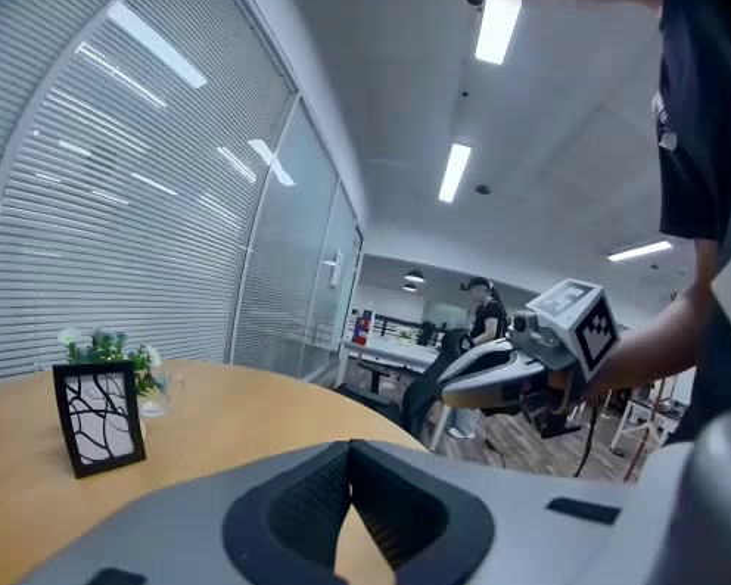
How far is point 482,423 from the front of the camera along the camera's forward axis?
2.252 meters

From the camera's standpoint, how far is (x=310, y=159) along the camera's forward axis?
5.561 ft

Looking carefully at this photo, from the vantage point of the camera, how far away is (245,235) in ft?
3.742

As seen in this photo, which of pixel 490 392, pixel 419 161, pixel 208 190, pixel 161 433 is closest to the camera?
pixel 490 392

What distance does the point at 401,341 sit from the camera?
88.15 inches

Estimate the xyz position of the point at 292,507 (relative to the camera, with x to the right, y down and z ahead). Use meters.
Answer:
(-0.023, 0.070, 0.050)

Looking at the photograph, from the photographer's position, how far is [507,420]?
2.486 m

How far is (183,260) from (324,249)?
66.70 inches

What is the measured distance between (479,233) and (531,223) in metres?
1.092

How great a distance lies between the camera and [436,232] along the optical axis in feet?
13.254

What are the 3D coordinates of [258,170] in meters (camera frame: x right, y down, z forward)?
(-0.594, -0.725, 1.136)

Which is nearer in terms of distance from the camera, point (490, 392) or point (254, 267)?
point (490, 392)

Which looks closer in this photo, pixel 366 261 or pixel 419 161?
pixel 419 161

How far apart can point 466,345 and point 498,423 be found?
2.084 m

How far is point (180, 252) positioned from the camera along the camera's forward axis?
2.437ft

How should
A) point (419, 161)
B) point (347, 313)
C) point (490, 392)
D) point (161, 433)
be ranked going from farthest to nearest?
1. point (347, 313)
2. point (419, 161)
3. point (161, 433)
4. point (490, 392)

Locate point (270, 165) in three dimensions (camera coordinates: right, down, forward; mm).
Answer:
(-565, -803, 1232)

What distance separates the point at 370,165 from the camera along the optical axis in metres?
3.273

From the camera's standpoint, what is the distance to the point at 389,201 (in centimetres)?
416.6

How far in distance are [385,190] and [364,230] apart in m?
0.803

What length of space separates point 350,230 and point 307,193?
1497mm

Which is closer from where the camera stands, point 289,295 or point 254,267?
point 254,267

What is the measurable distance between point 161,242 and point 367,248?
3708mm
